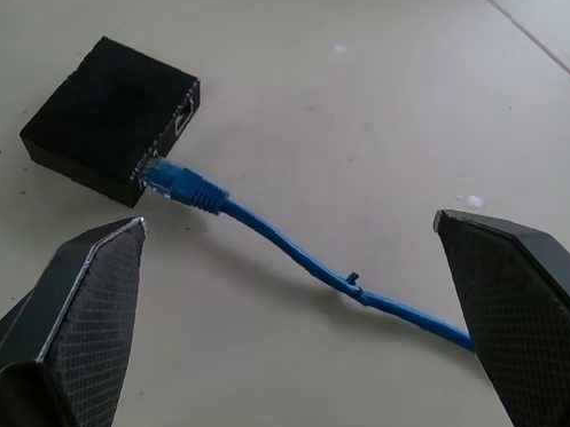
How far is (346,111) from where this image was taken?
0.726 feet

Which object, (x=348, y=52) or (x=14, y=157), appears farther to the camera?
(x=348, y=52)

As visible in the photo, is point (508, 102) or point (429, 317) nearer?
point (429, 317)

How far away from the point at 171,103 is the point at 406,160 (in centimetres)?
10.9

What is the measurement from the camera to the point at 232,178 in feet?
0.625

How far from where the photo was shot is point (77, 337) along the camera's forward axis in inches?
2.49

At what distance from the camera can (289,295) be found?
172 millimetres

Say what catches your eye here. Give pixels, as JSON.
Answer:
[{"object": "blue Ethernet cable", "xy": [289, 246]}]

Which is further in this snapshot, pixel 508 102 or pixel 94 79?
pixel 508 102

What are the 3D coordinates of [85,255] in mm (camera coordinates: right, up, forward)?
(-33, -7, 72)

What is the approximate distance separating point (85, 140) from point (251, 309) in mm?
88

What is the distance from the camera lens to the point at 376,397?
161 mm

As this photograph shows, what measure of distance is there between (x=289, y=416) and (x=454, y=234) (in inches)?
3.57

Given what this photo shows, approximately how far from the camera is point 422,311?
0.587 feet

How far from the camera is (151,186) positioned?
0.556 ft

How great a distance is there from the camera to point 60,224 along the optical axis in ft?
0.537

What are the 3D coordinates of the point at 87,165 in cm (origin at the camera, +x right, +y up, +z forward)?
(-7.2, 1.8, 16.0)
